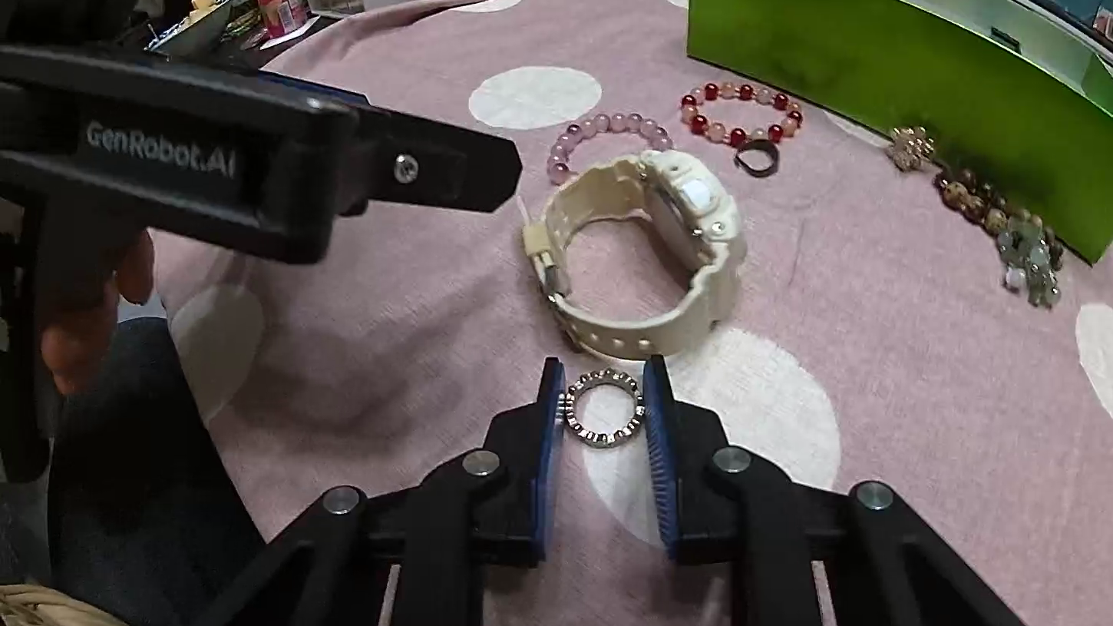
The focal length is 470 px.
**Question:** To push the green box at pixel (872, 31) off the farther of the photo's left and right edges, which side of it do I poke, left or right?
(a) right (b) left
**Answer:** a

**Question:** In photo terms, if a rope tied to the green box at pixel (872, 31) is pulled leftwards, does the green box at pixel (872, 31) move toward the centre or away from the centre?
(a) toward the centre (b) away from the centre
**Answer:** a

